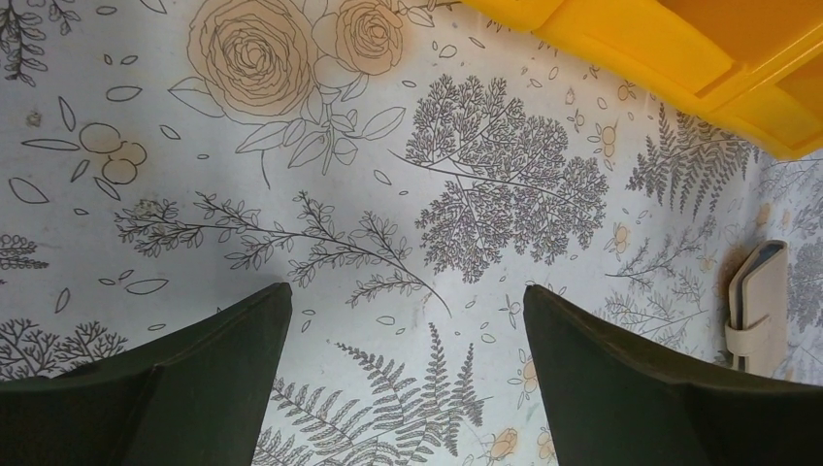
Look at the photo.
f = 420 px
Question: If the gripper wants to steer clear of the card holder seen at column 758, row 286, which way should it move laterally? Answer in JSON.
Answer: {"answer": "left"}

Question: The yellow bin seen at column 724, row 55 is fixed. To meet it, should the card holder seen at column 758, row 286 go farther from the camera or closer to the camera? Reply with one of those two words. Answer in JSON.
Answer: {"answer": "closer"}

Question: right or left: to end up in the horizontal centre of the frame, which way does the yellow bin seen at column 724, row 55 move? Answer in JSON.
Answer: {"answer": "left"}

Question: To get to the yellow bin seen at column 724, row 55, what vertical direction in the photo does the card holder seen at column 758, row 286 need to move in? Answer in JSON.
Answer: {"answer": "up"}

